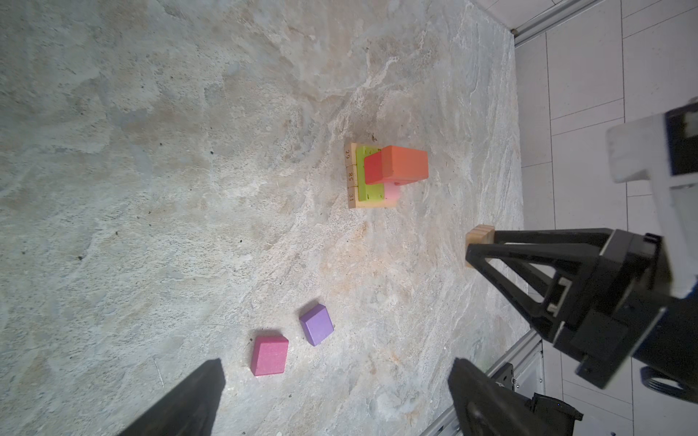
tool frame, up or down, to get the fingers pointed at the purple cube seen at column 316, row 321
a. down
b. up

a.

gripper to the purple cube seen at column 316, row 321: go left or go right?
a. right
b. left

b.

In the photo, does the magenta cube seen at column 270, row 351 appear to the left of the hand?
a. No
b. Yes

b.

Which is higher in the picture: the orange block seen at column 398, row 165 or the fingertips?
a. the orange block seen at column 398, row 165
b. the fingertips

a.

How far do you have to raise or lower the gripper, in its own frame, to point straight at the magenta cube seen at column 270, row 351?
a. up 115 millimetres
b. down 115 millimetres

b.

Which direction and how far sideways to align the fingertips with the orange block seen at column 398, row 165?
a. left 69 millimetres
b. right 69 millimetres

b.

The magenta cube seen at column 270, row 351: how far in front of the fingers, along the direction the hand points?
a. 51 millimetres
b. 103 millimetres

b.

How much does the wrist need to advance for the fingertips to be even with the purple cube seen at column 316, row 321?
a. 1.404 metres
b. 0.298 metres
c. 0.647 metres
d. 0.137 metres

d.

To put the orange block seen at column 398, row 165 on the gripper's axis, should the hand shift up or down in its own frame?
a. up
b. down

a.

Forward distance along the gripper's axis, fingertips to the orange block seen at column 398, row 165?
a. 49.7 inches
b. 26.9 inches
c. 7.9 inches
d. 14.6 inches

c.

